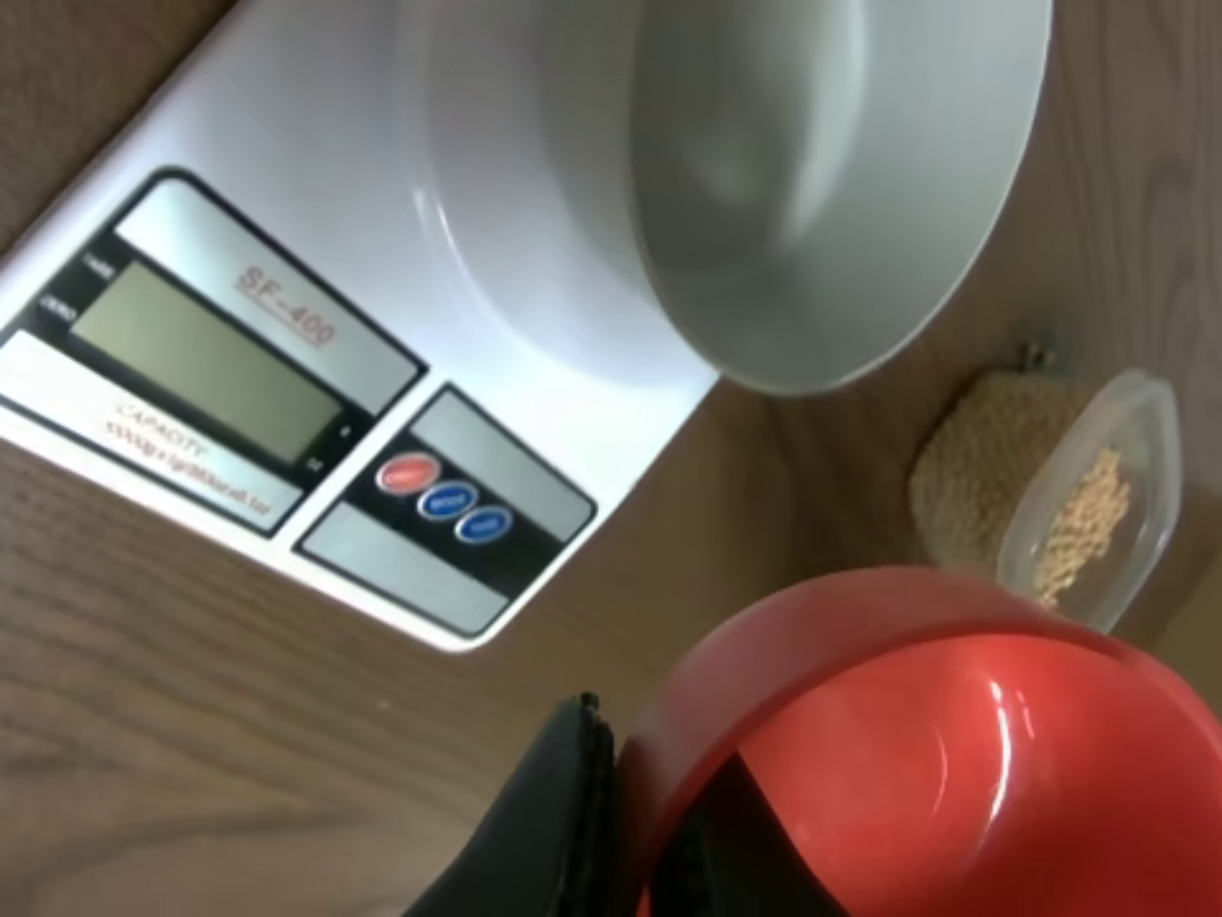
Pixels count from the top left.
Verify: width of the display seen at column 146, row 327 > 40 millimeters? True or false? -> False.
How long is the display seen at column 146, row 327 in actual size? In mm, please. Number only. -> 50
